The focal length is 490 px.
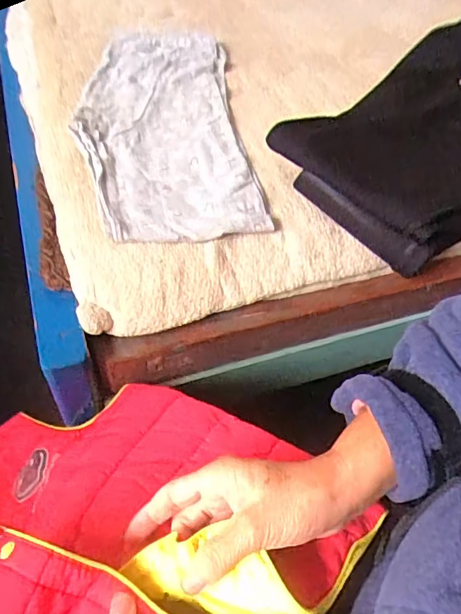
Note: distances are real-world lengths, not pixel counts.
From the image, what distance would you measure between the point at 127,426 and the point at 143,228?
19.2cm

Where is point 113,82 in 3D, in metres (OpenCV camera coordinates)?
(-0.156, -0.300, 0.652)

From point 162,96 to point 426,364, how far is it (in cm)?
48.4

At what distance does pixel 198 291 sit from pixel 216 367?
8.7 centimetres

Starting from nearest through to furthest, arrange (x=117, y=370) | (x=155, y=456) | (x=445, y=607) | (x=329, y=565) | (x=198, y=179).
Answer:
(x=445, y=607) < (x=329, y=565) < (x=155, y=456) < (x=117, y=370) < (x=198, y=179)

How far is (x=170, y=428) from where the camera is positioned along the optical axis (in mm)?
411

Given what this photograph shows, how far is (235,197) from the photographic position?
522mm

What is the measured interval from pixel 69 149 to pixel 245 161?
0.20m

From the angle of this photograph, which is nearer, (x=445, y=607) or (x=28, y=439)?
(x=445, y=607)

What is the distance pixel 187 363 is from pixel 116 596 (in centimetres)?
23.2

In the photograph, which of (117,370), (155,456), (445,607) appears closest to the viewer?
(445,607)

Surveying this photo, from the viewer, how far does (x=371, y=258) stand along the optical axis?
0.52 metres

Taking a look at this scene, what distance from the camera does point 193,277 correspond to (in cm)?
47.3

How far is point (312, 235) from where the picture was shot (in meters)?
0.52

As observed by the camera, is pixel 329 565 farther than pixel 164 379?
No

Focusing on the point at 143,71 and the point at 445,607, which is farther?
the point at 143,71

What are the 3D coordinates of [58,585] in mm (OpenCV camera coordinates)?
(-101, 164, 287)

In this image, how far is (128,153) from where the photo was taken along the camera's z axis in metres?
0.56

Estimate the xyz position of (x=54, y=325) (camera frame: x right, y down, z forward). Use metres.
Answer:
(-0.158, 0.017, 0.437)

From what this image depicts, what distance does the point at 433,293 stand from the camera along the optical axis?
1.820 feet

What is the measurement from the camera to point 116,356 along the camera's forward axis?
1.486ft

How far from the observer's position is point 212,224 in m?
0.49

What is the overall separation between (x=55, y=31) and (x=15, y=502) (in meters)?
0.72
